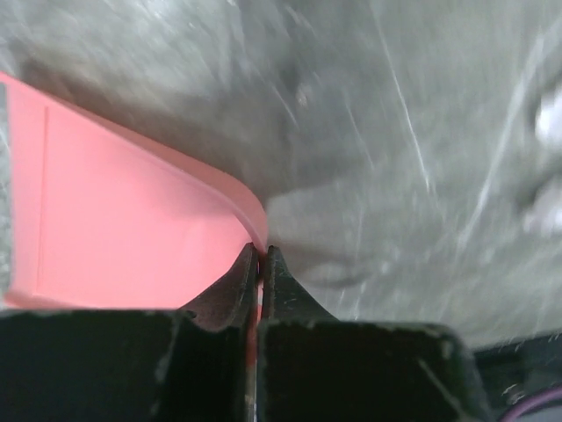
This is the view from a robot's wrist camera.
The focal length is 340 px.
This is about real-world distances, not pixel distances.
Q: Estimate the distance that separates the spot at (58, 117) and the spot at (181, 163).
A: Just about 5.5cm.
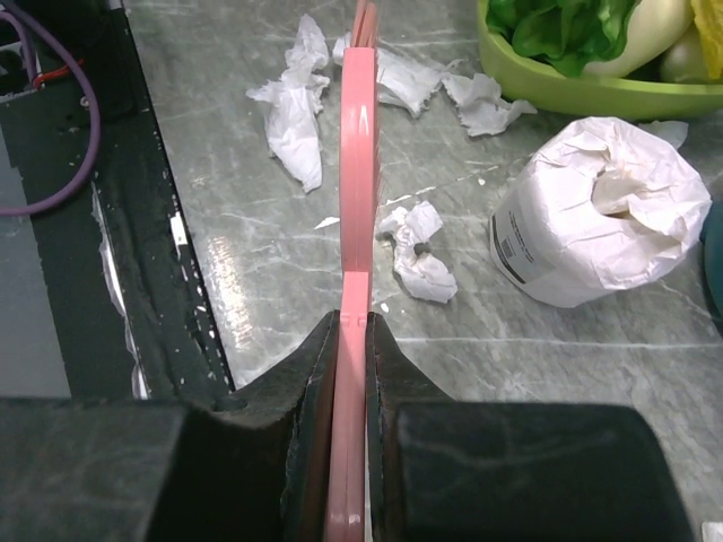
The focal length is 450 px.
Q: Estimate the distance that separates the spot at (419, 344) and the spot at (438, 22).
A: Just about 31.2cm.
